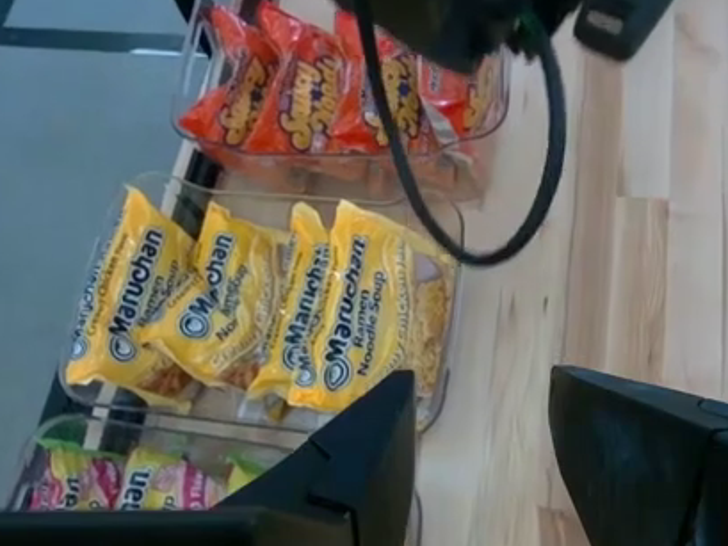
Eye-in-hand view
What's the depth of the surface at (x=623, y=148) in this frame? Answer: Roughly 0.495 m from the viewpoint.
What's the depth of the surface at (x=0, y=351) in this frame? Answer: Roughly 1.465 m from the viewpoint.
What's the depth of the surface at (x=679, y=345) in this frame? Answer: Roughly 0.422 m from the viewpoint.
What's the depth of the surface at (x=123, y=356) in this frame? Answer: Roughly 0.401 m from the viewpoint.
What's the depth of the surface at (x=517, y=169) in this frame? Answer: Roughly 0.507 m from the viewpoint.
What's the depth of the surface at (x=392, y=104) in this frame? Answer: Roughly 0.460 m from the viewpoint.
